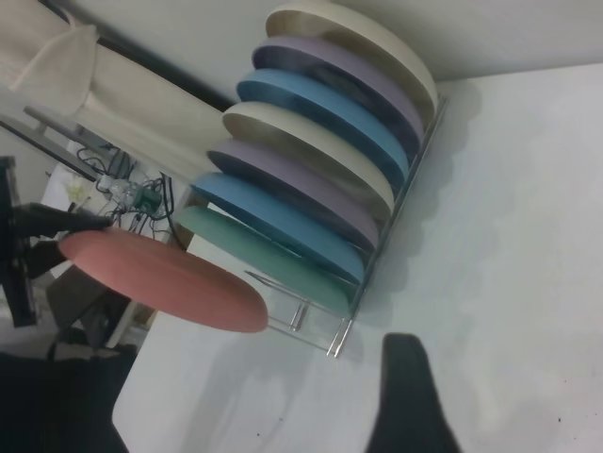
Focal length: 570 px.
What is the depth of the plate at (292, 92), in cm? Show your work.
Actual size ≈ 16.4 cm
Edge pixels: (251, 73), (407, 164)
Apparent size = √((407 − 251)² + (164 − 73)²) = 181 px
Distance from the camera = focal length × actual size / apparent size = 570 × 16.4 / 181 = 51.6 cm
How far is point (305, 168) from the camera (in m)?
0.48
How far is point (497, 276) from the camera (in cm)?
48.1
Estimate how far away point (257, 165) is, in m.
0.46
